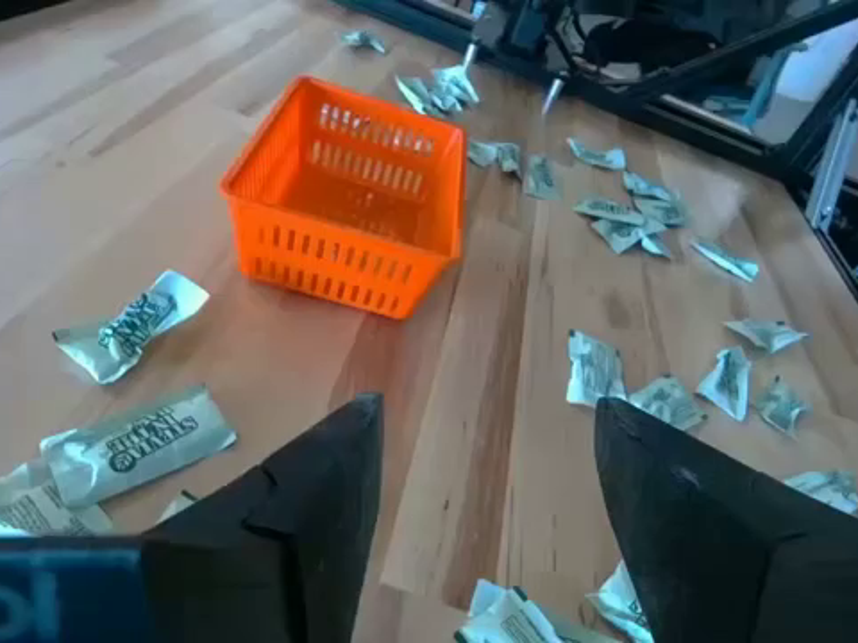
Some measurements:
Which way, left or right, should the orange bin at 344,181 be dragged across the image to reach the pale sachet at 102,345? left
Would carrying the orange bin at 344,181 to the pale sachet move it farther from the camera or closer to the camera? closer
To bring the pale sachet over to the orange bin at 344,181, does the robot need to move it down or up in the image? up
